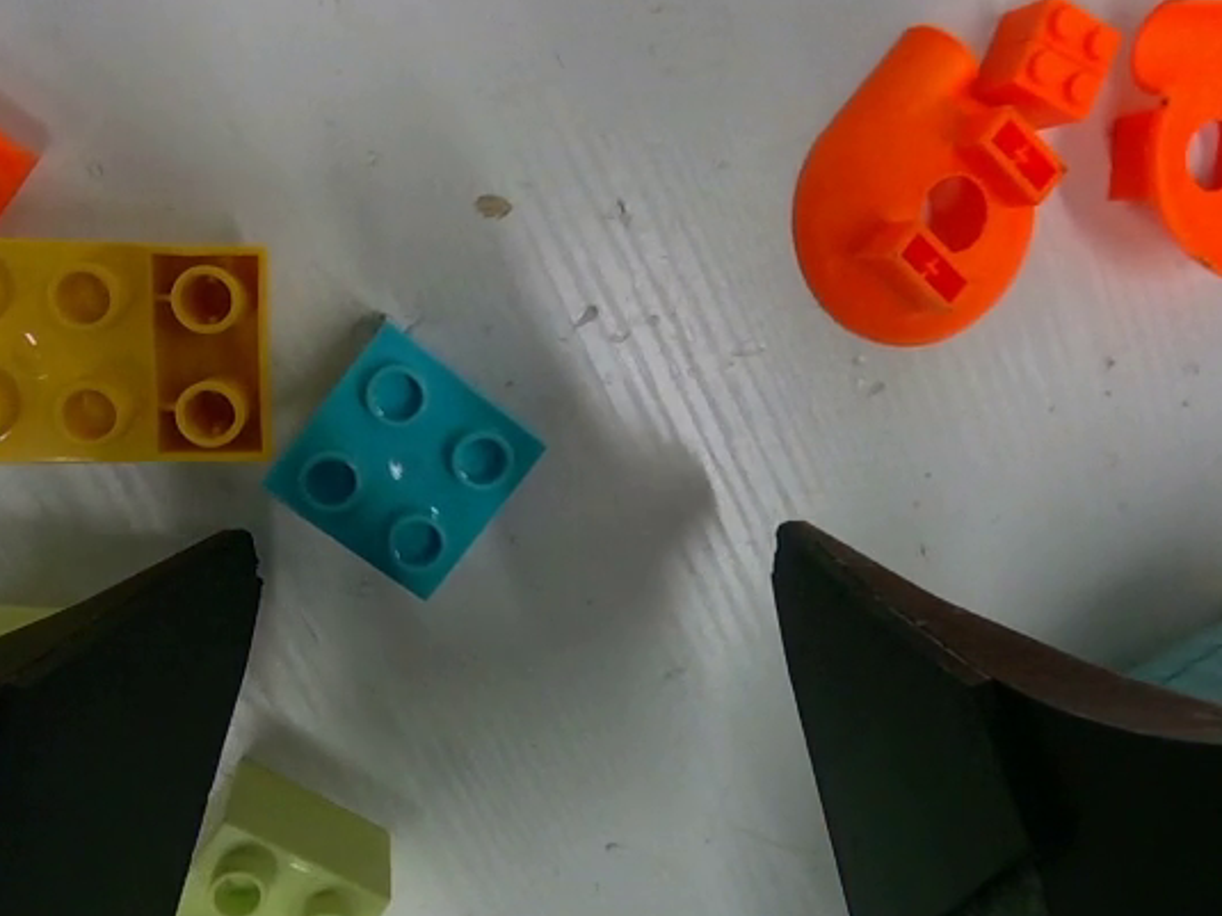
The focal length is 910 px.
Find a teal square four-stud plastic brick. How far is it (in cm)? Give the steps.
Position in the image: (407, 453)
Edges: (322, 400), (485, 525)
Span in the image = √((485 - 322)² + (525 - 400)²) = 205 px
Actual span ≈ 3.1 cm
Depth = focal length × actual span / span in the image = 910 × 3.1 / 205 = 13.8 cm
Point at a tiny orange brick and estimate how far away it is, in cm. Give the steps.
Position in the image: (1044, 55)
Edges: (994, 35), (1102, 86)
Span in the image = √((1102 - 994)² + (86 - 35)²) = 119 px
Actual span ≈ 2.0 cm
Depth = focal length × actual span / span in the image = 910 × 2.0 / 119 = 15.3 cm
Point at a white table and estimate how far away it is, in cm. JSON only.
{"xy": [565, 14], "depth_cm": 14.8}
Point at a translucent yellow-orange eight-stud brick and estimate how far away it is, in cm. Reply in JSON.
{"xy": [28, 350], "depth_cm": 12.4}
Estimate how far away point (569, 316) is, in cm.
15.7
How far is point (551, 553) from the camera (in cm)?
16.3
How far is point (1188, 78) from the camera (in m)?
0.155
